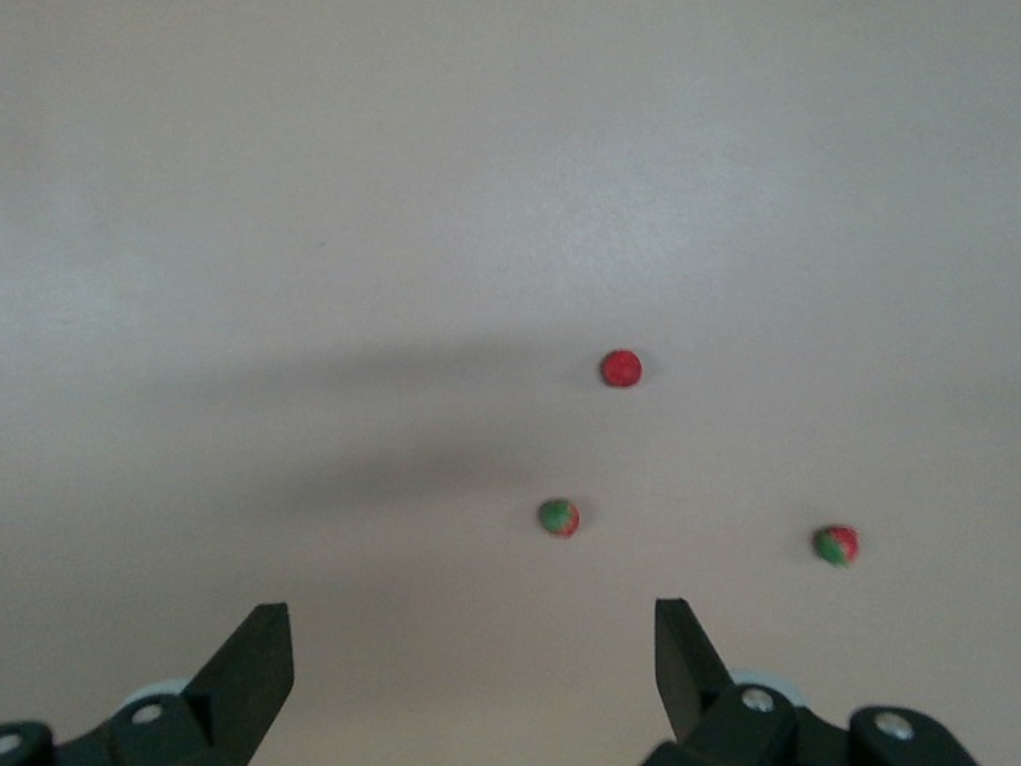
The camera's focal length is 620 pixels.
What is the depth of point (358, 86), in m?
0.493
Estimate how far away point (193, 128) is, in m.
0.503
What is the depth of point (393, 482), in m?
0.551
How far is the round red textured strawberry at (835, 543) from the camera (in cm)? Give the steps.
Actual size ≈ 3.4 cm
Opposite edges: (835, 525), (835, 565)
Apparent size = 565 - 525 = 40 px
Distance from the camera = focal length × actual size / apparent size = 620 × 3.4 / 40 = 52.7 cm
